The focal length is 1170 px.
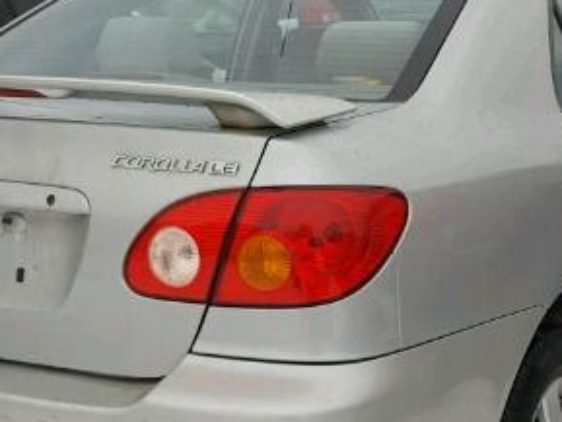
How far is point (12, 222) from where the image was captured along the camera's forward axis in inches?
83.5

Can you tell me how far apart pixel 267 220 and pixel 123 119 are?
0.37 m

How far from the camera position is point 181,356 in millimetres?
1981

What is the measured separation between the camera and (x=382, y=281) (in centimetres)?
198

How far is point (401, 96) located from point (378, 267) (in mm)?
461

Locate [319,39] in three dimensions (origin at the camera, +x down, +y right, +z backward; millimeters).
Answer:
(-391, 89, -2677)

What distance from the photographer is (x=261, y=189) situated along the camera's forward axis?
195cm

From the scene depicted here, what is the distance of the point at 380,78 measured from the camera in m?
2.43

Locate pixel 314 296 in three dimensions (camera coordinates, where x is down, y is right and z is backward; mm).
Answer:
(141, 55, -1940)

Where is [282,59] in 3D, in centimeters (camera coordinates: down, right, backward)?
(-35, 0, -270)

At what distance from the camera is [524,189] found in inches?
94.0

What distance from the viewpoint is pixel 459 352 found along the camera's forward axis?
2.16m

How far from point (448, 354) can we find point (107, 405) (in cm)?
61

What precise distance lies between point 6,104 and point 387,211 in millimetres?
798

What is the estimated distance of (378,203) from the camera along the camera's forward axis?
6.59 feet

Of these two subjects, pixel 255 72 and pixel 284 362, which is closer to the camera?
pixel 284 362

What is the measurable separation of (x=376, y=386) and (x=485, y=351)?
1.20 feet

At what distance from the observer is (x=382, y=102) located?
2.30 m

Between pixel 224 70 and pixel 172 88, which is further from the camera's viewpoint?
pixel 224 70

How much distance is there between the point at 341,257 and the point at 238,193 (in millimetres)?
203

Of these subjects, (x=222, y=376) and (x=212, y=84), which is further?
(x=212, y=84)
